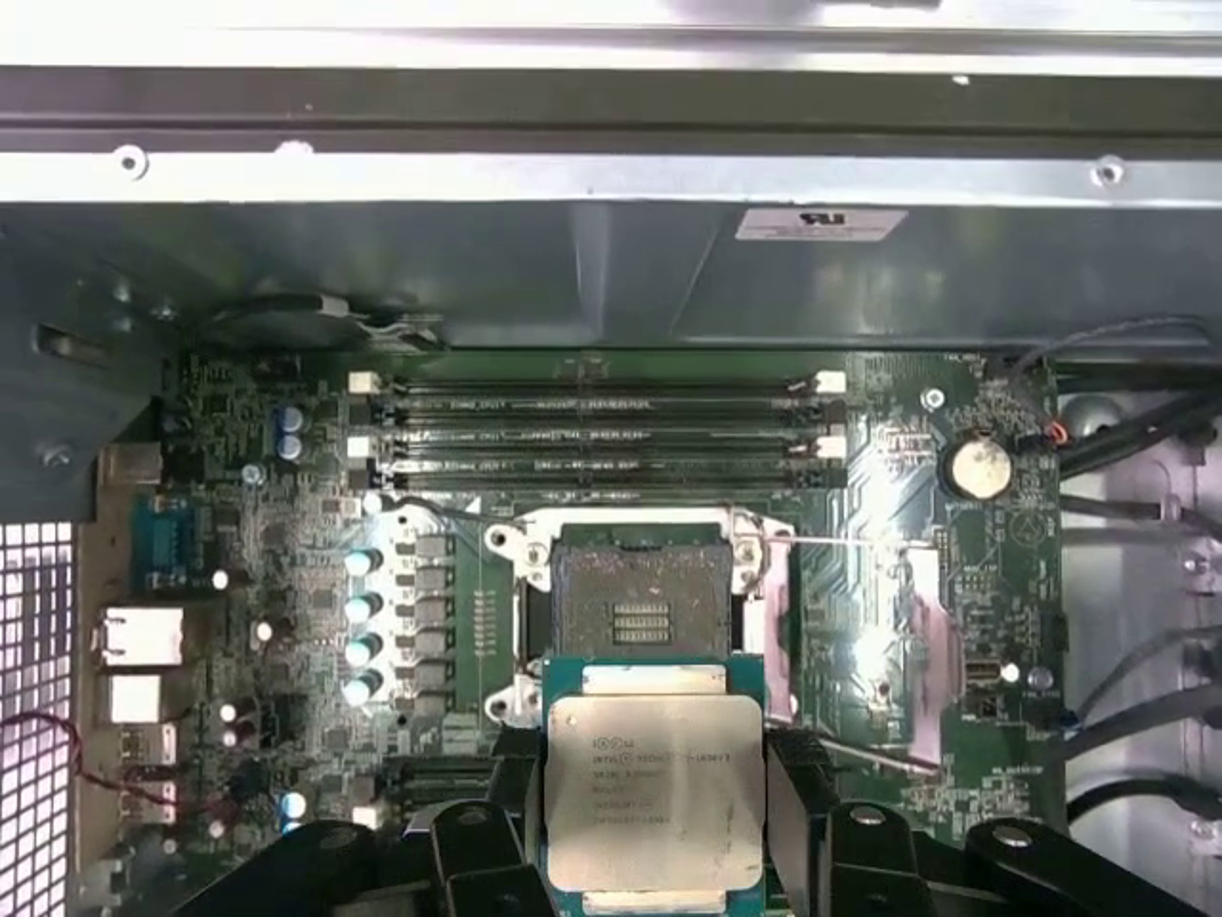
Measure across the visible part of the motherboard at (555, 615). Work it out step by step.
Actual span: about 30.0 cm
Edges: (115, 619), (1060, 612)
Apparent span = sqrt((1060 - 115)^2 + (619 - 612)^2) = 945 px
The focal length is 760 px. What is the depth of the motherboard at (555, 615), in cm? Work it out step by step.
Depth = focal length * actual span / apparent span = 760 * 30.0 / 945 = 24.1 cm
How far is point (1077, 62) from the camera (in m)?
0.108
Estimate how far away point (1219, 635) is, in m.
0.267
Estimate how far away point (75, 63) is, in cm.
10.3
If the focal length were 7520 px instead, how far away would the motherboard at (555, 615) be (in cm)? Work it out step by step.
Depth = focal length * actual span / apparent span = 7520 * 30.0 / 945 = 238.7 cm
